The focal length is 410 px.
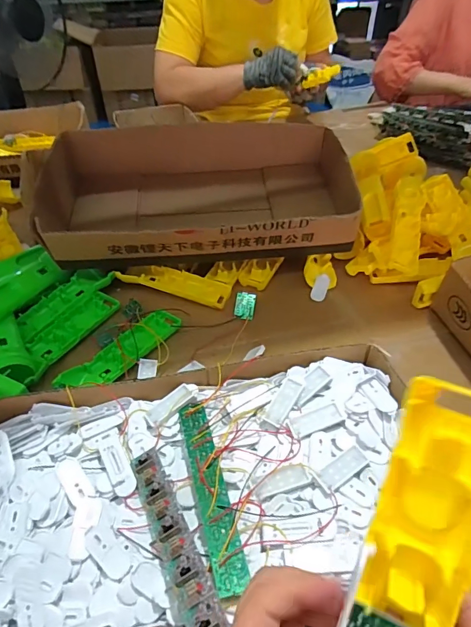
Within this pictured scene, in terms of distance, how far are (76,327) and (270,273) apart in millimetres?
279

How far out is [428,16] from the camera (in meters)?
1.133

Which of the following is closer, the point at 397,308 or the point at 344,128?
the point at 397,308

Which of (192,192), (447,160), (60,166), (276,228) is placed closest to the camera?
(276,228)

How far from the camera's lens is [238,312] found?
548 mm

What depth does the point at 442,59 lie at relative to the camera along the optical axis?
1.189 metres

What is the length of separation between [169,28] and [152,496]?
1046 mm

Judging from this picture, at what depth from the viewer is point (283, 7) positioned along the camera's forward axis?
1.013 m

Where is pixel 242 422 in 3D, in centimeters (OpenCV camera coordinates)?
(0.7, 10.7, 40.1)

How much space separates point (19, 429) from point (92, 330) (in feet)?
0.537

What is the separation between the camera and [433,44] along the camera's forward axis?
1169 millimetres

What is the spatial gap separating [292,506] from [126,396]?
195mm

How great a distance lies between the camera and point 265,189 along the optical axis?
2.150 feet

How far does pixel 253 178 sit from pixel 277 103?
534mm

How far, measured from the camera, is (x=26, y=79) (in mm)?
1554

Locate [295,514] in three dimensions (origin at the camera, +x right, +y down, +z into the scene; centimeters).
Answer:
(5.0, 16.6, 33.6)

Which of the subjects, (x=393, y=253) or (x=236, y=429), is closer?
(x=236, y=429)

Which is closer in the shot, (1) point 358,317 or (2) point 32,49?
(1) point 358,317

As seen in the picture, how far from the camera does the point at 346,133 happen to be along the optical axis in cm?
103.4

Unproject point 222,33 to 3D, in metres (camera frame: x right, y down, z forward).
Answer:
(-0.031, -0.679, 0.992)

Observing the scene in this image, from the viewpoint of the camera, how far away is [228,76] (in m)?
0.927

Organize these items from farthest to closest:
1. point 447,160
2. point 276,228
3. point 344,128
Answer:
point 344,128 > point 447,160 > point 276,228

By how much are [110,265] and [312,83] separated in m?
0.640
